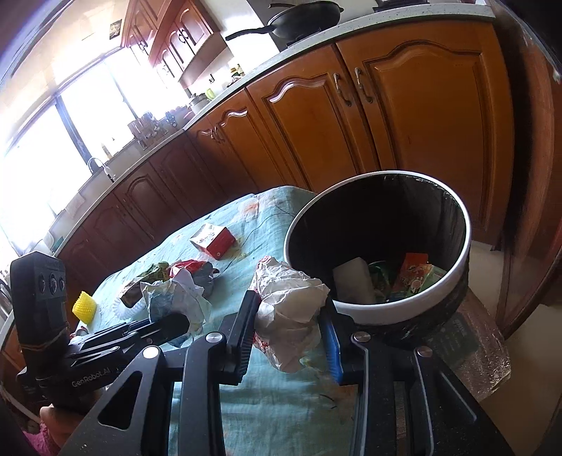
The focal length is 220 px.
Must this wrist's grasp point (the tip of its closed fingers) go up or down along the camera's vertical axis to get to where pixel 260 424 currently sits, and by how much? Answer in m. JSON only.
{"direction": "down", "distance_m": 0.104}

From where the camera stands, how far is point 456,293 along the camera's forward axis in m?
0.136

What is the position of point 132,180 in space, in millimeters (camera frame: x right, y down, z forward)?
(-1017, -398, 1144)

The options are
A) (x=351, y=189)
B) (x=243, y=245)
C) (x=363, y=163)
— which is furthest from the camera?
(x=363, y=163)

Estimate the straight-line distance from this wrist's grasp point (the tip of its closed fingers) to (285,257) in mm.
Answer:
86

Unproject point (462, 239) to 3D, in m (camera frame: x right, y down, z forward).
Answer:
(0.163, -0.001, 0.151)

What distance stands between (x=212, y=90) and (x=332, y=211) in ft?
4.614

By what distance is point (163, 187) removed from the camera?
1297 millimetres

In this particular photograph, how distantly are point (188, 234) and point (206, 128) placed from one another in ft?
3.077

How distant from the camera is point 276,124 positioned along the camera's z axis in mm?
758

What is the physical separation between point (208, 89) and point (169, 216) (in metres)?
0.935

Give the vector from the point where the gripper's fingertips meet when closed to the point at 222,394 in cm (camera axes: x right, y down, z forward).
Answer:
(-5.6, 9.8, 1.9)

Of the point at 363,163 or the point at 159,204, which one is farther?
the point at 159,204

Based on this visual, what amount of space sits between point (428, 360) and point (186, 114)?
208.5 cm

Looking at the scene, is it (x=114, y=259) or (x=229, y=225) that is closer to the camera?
(x=229, y=225)

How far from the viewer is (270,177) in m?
1.076

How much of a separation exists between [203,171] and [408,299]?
1597mm

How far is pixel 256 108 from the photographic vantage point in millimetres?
747

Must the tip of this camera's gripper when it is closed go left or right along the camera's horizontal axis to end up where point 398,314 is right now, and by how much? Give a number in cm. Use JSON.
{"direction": "right", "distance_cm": 7.9}

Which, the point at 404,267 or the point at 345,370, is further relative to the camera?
the point at 404,267

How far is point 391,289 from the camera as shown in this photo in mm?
290

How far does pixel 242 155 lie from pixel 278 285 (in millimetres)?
1107

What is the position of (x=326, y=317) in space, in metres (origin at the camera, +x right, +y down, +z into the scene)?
(0.019, 0.037, 0.096)

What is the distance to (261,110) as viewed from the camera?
0.743 m

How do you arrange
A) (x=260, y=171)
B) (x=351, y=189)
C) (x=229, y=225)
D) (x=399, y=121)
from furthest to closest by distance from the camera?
(x=260, y=171), (x=399, y=121), (x=229, y=225), (x=351, y=189)

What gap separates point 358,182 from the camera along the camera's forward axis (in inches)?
10.48

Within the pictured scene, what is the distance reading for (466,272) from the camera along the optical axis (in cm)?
14.0
